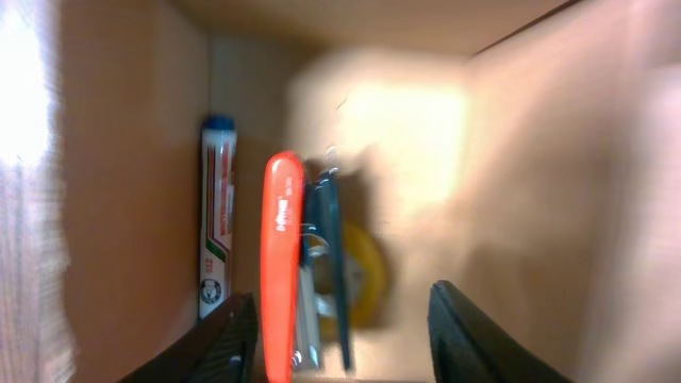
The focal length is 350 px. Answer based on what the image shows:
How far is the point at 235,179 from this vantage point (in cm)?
18.0

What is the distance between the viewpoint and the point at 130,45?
10.4cm

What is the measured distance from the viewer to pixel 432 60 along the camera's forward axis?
0.577 feet

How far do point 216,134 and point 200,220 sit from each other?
4.3 centimetres

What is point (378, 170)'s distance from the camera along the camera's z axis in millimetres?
183

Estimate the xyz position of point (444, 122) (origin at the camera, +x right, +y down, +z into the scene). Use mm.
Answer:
(56, -35, 181)

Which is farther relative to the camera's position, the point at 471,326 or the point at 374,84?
the point at 374,84

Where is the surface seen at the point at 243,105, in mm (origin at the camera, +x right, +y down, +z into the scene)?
(-48, -43, 175)

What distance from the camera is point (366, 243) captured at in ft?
0.607

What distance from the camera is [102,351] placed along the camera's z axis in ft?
0.328

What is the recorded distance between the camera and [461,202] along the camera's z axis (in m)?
0.186

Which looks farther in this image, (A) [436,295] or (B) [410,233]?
(B) [410,233]

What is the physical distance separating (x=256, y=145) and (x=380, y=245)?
0.278ft

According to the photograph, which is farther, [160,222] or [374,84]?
[374,84]

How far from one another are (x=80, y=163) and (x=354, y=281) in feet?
0.437

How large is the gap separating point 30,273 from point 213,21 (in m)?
0.115

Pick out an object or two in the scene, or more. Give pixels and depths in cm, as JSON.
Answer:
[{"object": "blue-capped marker", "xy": [216, 229], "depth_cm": 16.8}]

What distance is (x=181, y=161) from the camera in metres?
0.144
